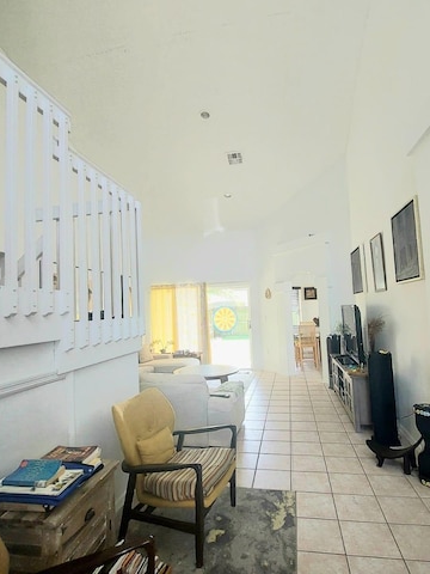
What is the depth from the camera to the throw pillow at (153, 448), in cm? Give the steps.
Opposite edges: (136, 445), (174, 445)
True size across the line of sight ~ 25.4 cm
Size in the image = 174 - 136 = 38 px
Focal length ~ 300 px
Distance from the camera = focal length * true size / size in the image = 300 * 25.4 / 38 = 200.5 cm
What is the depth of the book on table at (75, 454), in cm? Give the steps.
Opposite edges: (42, 456), (101, 458)
True size across the line of sight ~ 29.5 cm
Size in the image = sqrt((101 - 42)**2 + (458 - 456)**2) = 59 px
Distance from the camera = focal length * true size / size in the image = 300 * 29.5 / 59 = 150.0 cm
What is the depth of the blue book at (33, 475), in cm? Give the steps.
Opposite edges: (8, 474), (63, 471)
True size across the line of sight ~ 23.3 cm
Size in the image = sqrt((63 - 8)**2 + (474 - 471)**2) = 55 px
Distance from the camera = focal length * true size / size in the image = 300 * 23.3 / 55 = 127.1 cm
